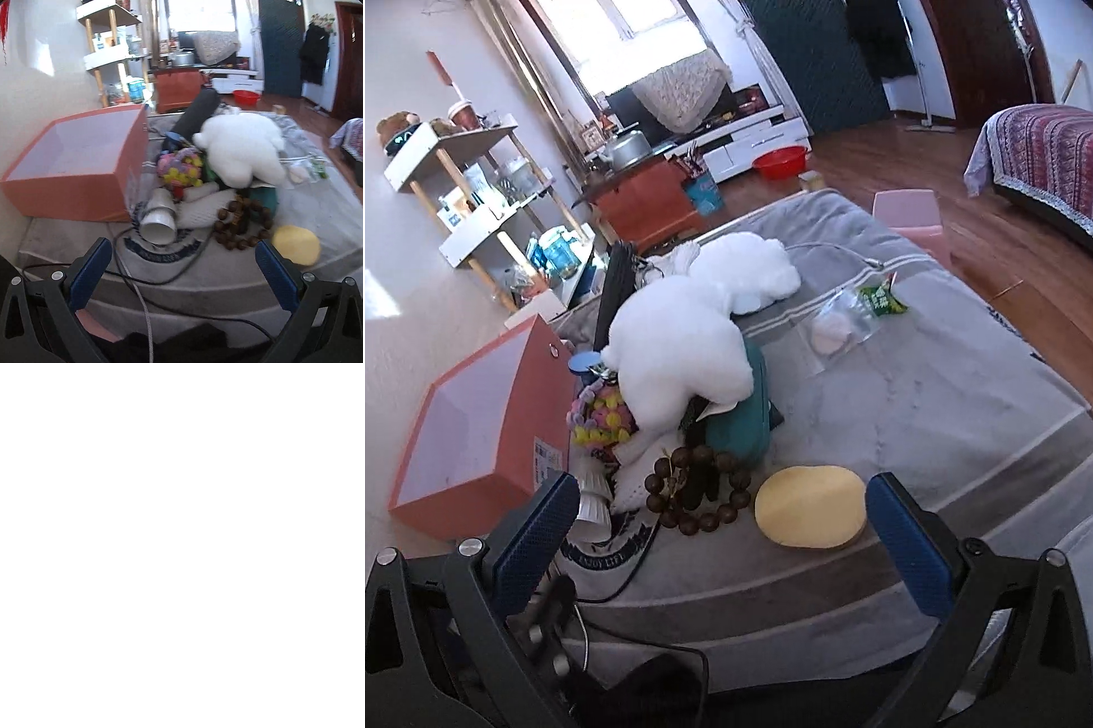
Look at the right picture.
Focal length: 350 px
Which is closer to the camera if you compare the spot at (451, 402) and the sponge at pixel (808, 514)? sponge at pixel (808, 514)
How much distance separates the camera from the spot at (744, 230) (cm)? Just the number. 63.8
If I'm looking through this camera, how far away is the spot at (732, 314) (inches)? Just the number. 19.1
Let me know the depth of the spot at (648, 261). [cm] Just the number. 42.6
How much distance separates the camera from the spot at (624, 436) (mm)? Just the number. 363
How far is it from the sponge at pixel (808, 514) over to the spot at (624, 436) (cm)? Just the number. 21.5
